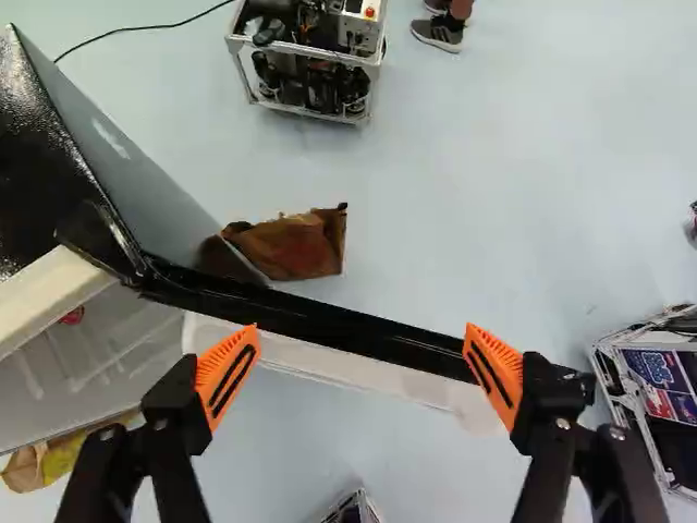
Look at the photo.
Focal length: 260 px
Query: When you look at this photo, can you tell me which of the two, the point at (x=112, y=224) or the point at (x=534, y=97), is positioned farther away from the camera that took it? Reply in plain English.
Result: The point at (x=534, y=97), I'd say.
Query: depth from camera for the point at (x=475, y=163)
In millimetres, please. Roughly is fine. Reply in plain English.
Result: Maybe 1261 mm.
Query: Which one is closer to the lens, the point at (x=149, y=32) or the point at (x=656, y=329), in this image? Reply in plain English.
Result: The point at (x=656, y=329) is in front.
